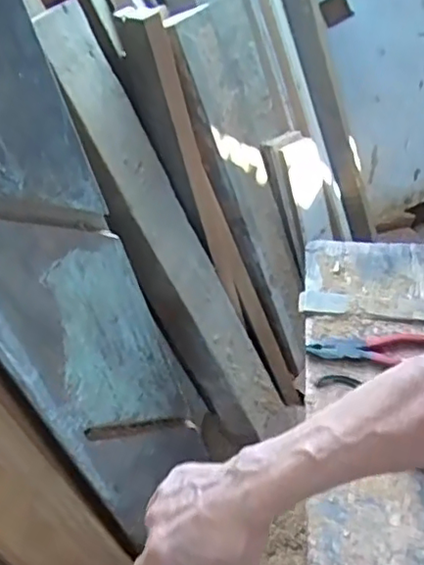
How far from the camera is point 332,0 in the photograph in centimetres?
125.2

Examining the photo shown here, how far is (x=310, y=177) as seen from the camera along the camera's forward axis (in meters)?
1.276

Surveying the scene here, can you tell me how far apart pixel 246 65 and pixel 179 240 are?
1.212 feet

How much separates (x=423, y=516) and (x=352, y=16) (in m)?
1.007

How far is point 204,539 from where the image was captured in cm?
47.4

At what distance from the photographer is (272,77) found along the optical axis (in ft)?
3.854

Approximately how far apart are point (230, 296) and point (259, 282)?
104mm

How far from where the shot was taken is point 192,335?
1.070m

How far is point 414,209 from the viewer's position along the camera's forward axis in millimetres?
1607

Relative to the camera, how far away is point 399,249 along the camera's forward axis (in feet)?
3.029

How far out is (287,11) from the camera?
1.129 m

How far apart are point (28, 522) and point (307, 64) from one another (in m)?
0.957

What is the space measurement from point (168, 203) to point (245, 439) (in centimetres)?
49.5

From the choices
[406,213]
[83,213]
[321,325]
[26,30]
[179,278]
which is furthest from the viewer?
[406,213]

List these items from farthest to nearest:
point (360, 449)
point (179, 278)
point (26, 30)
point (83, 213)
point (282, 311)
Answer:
point (282, 311) > point (179, 278) > point (83, 213) > point (26, 30) > point (360, 449)

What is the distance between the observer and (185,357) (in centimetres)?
112.0

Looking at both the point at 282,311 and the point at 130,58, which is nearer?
the point at 130,58

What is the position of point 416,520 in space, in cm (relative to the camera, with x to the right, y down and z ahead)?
(22.5, 26.2, 68.9)

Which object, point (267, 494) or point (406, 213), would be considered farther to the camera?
point (406, 213)

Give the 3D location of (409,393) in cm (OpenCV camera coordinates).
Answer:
(14.0, 7.9, 44.3)

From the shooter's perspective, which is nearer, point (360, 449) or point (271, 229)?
point (360, 449)

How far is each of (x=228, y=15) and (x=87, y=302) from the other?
617 mm

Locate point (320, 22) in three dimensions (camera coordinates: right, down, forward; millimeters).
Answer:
(215, -515, 1219)
